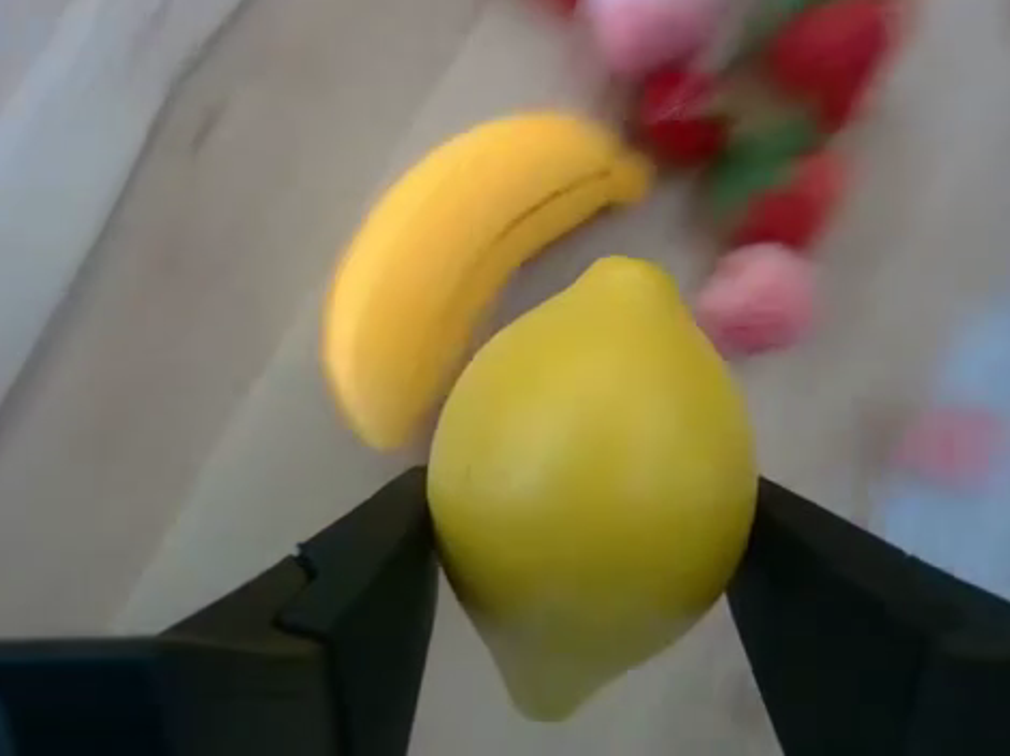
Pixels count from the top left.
If a vertical crop line were drawn between the strawberry at pixel (791, 209) and the banana at pixel (510, 185), which side, right or left, should you keep to retain the strawberry at pixel (791, 209)? right
Tap the banana at pixel (510, 185) on its left side, camera view. Does the banana at pixel (510, 185) end up farther or closer, relative to the strawberry at pixel (791, 209)? closer
